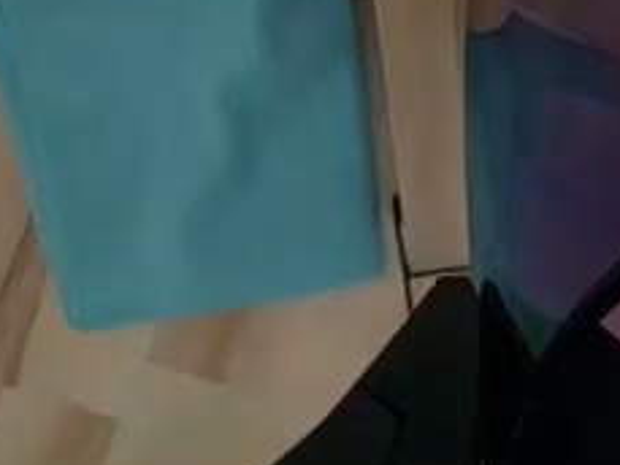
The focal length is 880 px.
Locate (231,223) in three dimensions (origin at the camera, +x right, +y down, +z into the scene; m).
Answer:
(-0.026, -0.004, 0.314)

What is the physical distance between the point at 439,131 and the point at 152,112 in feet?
0.32

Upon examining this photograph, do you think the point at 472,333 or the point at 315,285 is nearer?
the point at 472,333

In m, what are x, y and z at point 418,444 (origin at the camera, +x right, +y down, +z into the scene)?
(0.008, 0.016, 0.066)

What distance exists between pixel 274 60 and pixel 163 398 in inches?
5.85

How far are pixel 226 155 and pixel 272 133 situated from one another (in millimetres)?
18

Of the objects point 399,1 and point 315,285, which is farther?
point 315,285

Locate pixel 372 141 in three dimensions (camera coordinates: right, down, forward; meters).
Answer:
(0.022, -0.032, 0.303)

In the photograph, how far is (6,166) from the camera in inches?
12.31

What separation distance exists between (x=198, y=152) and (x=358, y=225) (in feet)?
0.20

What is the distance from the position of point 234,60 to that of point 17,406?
0.17 metres

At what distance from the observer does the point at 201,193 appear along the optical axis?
0.31 m

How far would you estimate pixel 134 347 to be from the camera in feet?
1.14

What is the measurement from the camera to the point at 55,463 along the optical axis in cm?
37.4

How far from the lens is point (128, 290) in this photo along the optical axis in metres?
0.33

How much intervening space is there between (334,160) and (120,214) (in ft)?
0.25

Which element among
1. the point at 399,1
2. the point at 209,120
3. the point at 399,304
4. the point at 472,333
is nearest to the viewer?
the point at 472,333

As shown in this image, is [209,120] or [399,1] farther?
[209,120]

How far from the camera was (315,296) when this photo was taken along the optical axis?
13.09 inches

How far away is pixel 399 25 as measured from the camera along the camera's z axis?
0.24 metres

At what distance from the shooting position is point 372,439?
6.7cm

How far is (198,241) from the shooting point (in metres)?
0.32

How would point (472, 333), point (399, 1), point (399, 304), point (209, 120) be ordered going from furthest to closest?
point (399, 304), point (209, 120), point (399, 1), point (472, 333)
